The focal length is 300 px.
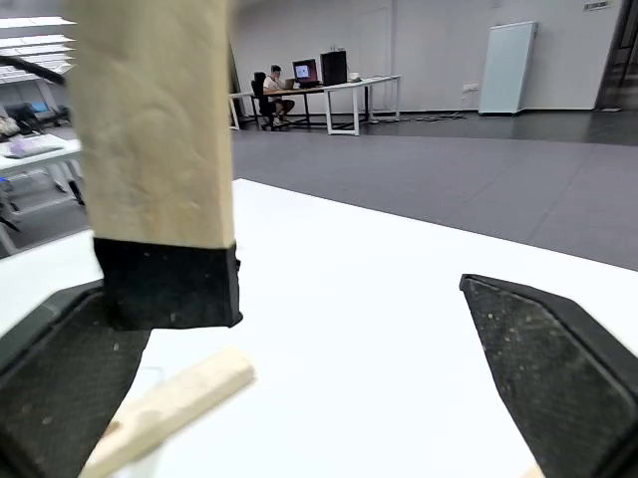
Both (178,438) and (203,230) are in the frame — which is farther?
(178,438)

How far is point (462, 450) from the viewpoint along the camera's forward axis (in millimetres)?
193

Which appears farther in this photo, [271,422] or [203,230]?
[271,422]

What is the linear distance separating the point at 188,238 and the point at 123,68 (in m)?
0.035

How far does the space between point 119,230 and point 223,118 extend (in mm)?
33

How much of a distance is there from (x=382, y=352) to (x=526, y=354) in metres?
0.211

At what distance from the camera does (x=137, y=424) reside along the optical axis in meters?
0.212

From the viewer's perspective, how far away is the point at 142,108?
61mm

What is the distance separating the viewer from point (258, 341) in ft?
0.960

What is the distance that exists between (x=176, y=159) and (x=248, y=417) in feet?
0.698

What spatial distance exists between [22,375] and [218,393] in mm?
200

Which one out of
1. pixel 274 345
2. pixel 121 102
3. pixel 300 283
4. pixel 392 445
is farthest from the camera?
pixel 300 283

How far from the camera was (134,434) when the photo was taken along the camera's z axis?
0.676 ft

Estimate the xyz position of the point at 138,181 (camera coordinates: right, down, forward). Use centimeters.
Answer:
(-3.9, -1.7, 6.6)

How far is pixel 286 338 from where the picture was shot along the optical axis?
294 millimetres

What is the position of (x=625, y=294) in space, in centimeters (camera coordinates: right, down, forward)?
(30.2, 3.6, 29.2)

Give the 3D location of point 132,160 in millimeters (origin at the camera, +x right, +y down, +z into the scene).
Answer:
(-40, -21, 65)

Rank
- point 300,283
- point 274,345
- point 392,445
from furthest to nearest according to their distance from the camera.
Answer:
point 300,283, point 274,345, point 392,445

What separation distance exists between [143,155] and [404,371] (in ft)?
0.799

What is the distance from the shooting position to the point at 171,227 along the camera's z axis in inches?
2.76

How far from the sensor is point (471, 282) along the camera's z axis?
9.1 cm

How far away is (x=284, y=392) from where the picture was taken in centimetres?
24.1

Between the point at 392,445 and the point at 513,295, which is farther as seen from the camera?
the point at 392,445
